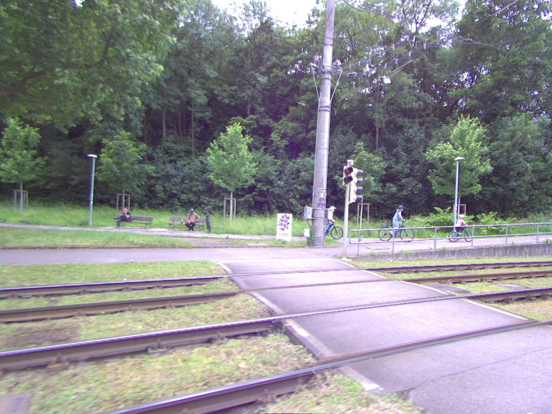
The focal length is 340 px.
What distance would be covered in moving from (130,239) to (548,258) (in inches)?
621

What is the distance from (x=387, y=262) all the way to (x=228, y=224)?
10170 mm

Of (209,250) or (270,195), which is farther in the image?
(270,195)

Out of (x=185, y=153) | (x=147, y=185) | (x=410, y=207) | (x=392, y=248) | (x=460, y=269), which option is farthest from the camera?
(x=185, y=153)

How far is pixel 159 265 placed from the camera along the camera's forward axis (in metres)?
8.26

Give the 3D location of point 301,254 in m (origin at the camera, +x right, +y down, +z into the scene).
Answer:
(0.82, 1.48, 10.96)

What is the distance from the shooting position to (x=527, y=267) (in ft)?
36.5

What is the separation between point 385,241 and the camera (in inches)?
594

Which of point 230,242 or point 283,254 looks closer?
point 283,254

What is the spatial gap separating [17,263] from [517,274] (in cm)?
1300

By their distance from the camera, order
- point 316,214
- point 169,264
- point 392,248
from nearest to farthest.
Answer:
point 169,264, point 392,248, point 316,214

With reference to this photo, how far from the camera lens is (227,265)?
841cm

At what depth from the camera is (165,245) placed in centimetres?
1191

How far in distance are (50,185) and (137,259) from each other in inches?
1191

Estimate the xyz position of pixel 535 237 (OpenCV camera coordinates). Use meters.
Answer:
(12.81, 1.46, 16.21)

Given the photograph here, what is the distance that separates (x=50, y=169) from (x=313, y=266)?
32917 millimetres

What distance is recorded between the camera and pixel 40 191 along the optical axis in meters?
33.1

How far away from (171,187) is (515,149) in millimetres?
27495

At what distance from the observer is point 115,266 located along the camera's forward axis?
26.3 ft

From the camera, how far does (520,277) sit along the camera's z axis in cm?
906

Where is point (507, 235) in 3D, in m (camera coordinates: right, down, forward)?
(12.42, 1.45, 17.70)

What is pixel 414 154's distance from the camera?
25.8m
